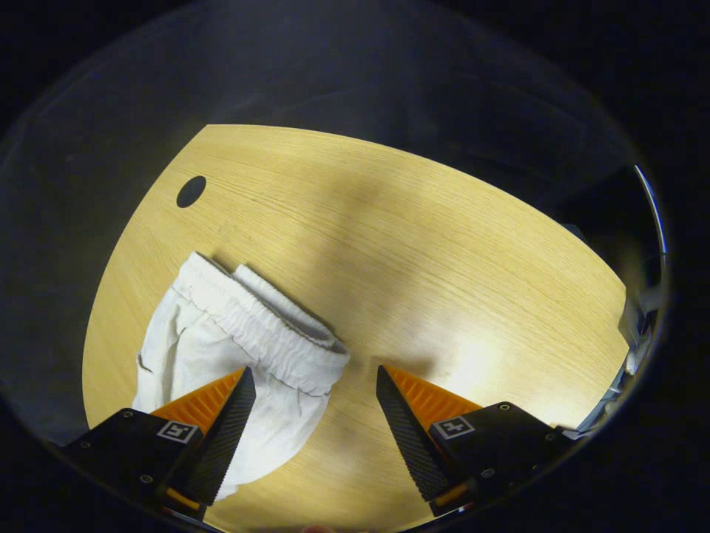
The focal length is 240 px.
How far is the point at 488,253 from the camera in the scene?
6.85 inches

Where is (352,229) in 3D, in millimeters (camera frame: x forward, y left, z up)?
(194, 2, 35)

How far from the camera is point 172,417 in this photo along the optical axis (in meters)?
0.059

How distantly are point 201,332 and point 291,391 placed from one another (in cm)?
9.5

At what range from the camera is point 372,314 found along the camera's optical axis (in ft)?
0.563

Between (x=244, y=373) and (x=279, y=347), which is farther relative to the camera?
(x=279, y=347)

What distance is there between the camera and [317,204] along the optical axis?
8.08 inches

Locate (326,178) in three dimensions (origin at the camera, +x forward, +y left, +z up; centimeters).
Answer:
(21.3, 2.4, 9.6)

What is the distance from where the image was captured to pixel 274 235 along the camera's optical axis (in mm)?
202

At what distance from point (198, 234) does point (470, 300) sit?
0.274 metres

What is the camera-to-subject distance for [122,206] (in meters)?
0.234

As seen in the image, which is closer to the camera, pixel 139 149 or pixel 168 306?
pixel 168 306

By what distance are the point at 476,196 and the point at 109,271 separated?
0.528 m

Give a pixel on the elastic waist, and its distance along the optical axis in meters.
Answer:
[263,326], 0.157 meters

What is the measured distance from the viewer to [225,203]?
0.731ft

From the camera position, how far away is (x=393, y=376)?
128 mm

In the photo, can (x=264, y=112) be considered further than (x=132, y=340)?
Yes

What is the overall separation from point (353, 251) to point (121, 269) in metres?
0.352
